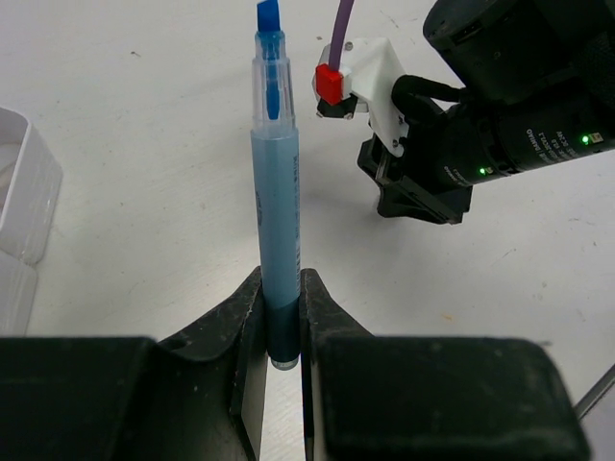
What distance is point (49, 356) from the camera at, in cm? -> About 3.4 cm from the camera.
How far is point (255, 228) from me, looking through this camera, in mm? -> 352 mm from the camera.
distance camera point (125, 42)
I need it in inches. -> It's about 14.9 in away.
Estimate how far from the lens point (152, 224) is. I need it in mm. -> Depth: 331 mm.
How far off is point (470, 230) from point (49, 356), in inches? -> Around 16.8 in, point to point.
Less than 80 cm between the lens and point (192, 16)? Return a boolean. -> true
